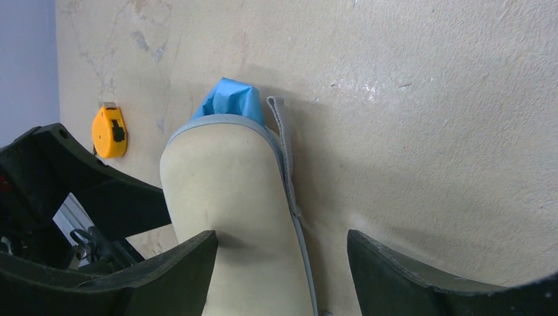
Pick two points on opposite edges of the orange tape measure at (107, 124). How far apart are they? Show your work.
Real size ≈ 6.7 cm
Endpoints: (104, 102), (113, 158)
Size in pixels = √((113 − 104)² + (158 − 102)²) = 57 px
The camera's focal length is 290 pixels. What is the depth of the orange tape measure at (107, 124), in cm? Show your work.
Depth = focal length × real size ÷ size in pixels = 290 × 6.7 ÷ 57 = 34.1 cm
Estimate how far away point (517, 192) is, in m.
0.12
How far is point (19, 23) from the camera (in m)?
0.45
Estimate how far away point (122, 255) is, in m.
0.39
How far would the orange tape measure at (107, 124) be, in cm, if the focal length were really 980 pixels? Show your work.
Depth = focal length × real size ÷ size in pixels = 980 × 6.7 ÷ 57 = 115.2 cm
